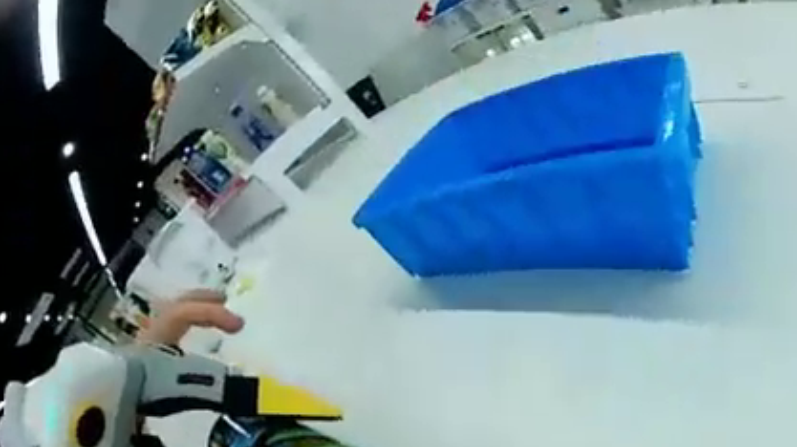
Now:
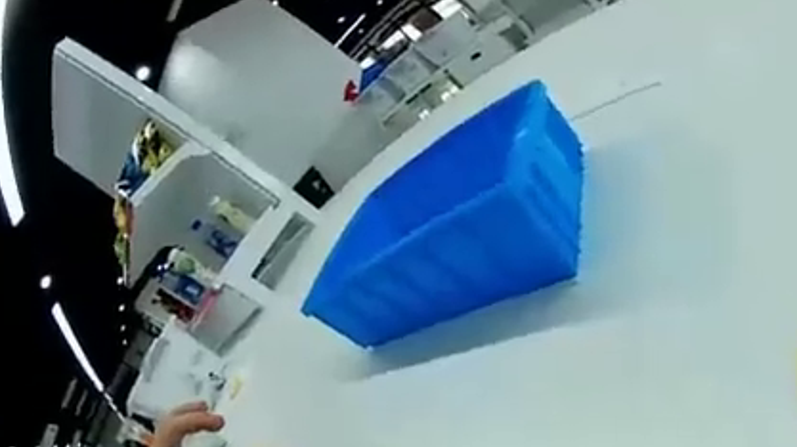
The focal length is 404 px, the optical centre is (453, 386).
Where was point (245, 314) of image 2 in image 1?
[268, 210]
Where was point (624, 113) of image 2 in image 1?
[742, 116]
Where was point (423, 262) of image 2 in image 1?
[517, 203]
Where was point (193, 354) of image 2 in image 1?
[205, 242]
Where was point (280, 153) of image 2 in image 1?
[339, 56]
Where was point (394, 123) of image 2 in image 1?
[462, 53]
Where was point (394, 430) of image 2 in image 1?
[435, 378]
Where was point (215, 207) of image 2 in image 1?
[260, 96]
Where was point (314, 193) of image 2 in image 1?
[363, 103]
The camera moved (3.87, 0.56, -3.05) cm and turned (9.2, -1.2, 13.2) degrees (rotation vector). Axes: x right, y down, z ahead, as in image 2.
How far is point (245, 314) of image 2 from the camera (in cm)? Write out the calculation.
Same point in image 1: (268, 210)
Lens distortion: too large to triangulate
Depth by eye ≈ 109.5 cm
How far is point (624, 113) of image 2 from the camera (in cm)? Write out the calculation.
Same point in image 1: (742, 116)
Lens distortion: too large to triangulate
Depth by eye ≈ 27.3 cm
